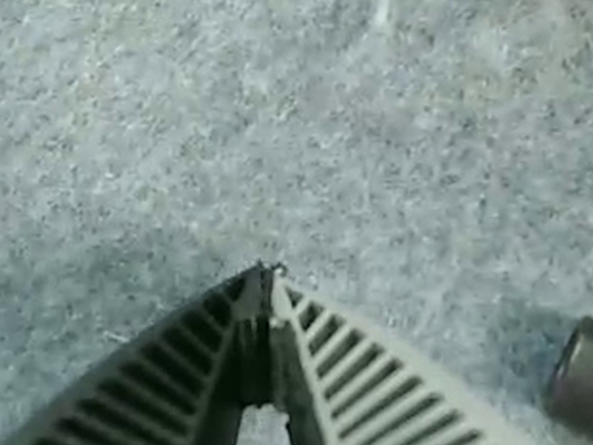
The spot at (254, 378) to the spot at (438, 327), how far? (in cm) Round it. about 5 cm
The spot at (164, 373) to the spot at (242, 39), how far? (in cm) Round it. about 9 cm
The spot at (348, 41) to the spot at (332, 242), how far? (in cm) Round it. about 4 cm
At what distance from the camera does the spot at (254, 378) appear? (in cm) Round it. about 12 cm
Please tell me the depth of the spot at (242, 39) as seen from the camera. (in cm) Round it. about 17 cm
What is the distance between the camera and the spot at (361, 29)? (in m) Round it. about 0.17 m
